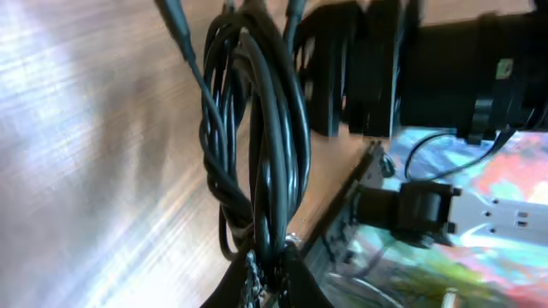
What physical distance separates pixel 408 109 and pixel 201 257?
9.36 inches

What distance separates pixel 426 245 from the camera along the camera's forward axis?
357 millimetres

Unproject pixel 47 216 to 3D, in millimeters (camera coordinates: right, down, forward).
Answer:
(-159, 43, 192)

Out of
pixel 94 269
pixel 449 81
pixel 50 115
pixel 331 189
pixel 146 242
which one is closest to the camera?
pixel 449 81

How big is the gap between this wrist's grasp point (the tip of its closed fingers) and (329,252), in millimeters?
350

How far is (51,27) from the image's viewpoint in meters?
0.189

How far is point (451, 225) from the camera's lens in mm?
329

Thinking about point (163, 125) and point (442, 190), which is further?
point (442, 190)

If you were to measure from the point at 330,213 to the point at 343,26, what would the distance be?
0.339 meters

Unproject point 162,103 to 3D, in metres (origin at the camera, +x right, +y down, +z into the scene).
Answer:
(-0.101, -0.045, 0.247)

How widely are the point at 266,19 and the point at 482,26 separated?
10.2 centimetres

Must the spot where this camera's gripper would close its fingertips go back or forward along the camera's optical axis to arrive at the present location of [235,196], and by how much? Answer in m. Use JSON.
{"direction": "forward", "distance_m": 0.038}

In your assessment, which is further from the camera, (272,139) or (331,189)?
(331,189)

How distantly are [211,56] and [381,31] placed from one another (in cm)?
7.9

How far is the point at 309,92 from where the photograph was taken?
143 mm

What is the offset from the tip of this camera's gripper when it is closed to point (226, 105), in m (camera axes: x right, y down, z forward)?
(-0.024, -0.058, 0.046)

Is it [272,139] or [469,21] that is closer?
[272,139]

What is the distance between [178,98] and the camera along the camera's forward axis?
25.8 cm

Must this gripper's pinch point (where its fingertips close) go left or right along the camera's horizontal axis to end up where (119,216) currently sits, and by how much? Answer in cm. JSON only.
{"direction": "left", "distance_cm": 12.6}

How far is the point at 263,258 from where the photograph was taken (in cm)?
8.6

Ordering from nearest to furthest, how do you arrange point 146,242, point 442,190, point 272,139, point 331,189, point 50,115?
point 272,139 → point 50,115 → point 146,242 → point 442,190 → point 331,189

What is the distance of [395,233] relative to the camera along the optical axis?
1.237ft

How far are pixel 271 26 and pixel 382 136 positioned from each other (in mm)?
72

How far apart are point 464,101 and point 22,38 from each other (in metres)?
0.262

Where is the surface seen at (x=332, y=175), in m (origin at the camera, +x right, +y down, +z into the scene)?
(0.094, 0.035, 0.455)

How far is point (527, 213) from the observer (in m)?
0.296

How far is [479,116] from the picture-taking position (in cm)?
13.1
